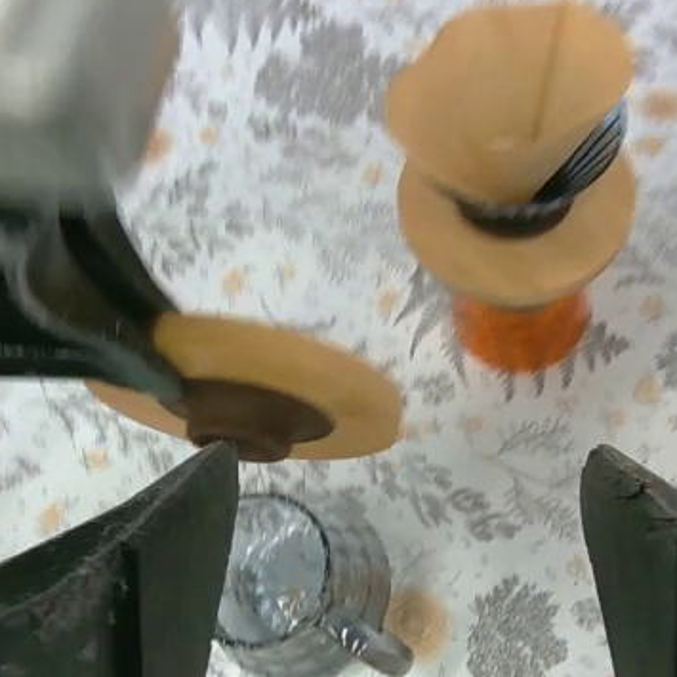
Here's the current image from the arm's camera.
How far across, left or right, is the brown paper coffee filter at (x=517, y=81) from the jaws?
Just about 51 mm to the right.

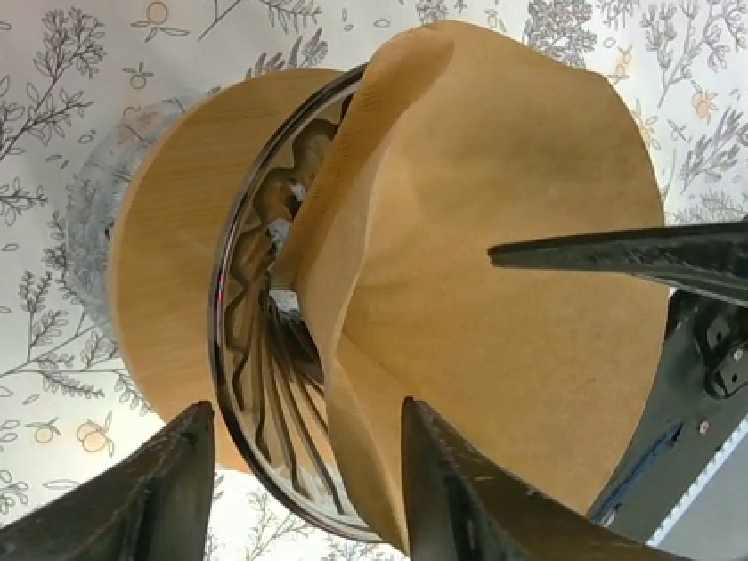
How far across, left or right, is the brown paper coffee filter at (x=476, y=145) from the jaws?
Just about 39 mm to the right.

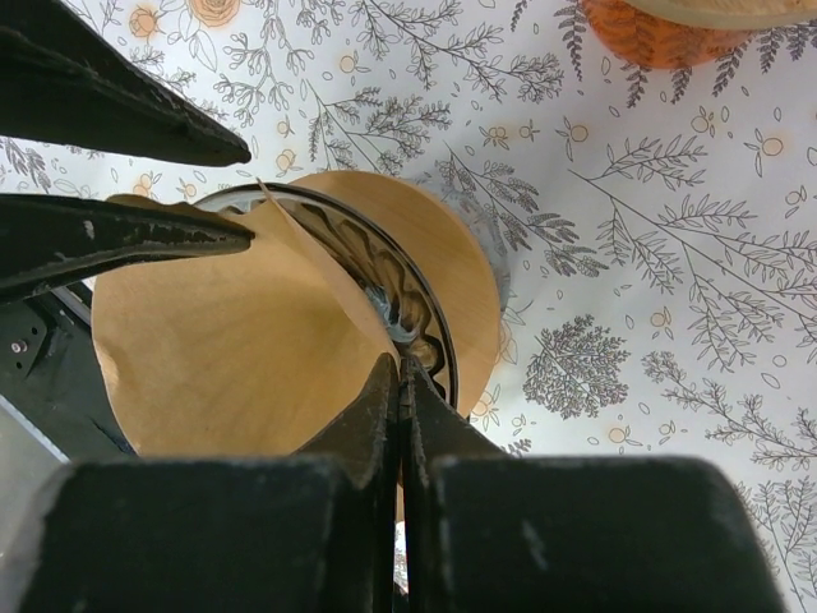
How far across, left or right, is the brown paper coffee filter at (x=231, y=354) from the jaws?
Just about 58 mm to the left.

